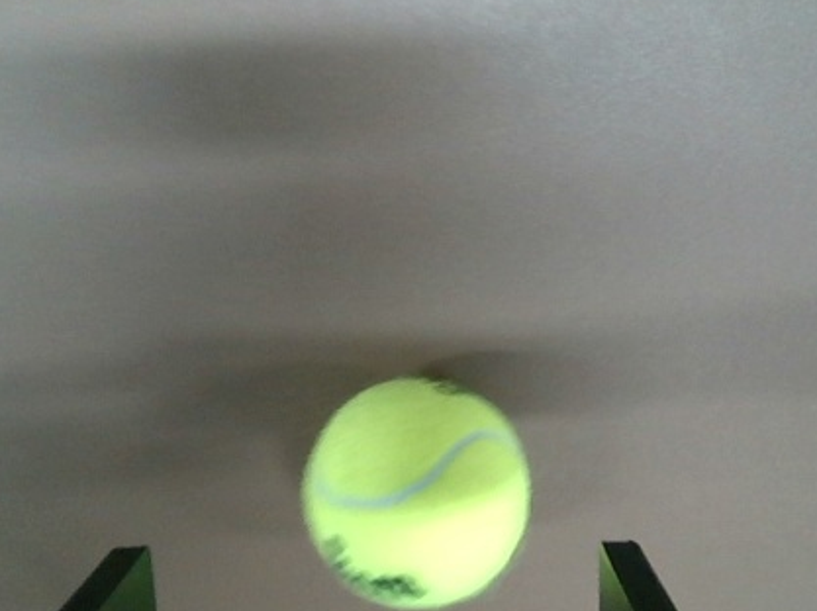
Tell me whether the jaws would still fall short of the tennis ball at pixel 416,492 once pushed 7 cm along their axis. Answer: no
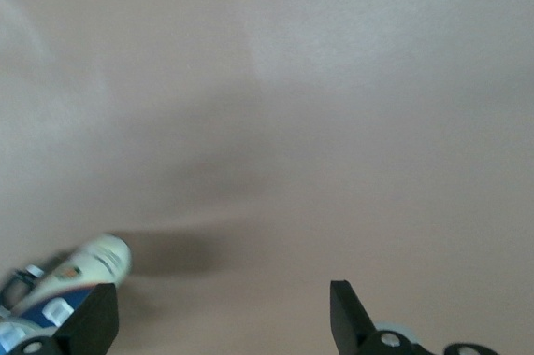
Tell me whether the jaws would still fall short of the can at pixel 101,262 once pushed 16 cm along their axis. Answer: yes
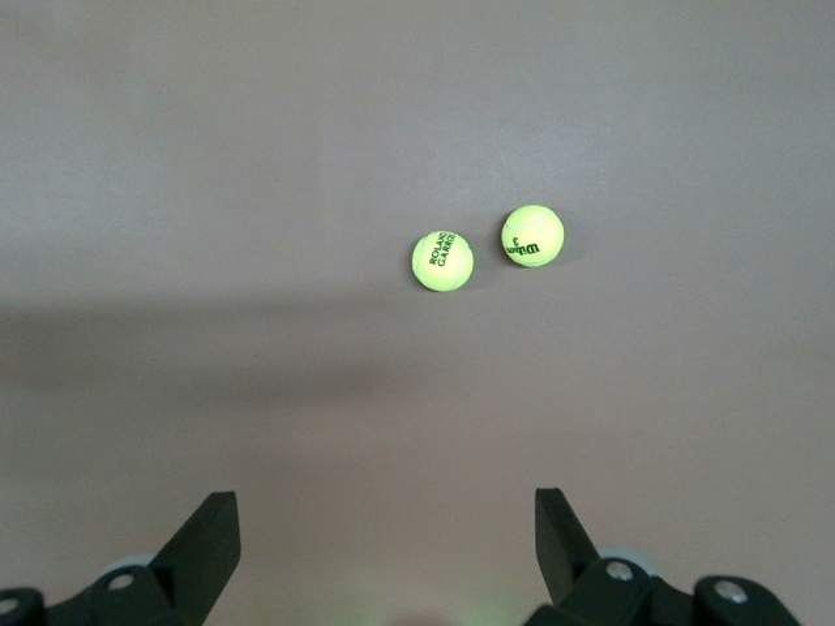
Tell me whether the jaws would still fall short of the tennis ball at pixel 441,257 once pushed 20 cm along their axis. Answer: yes
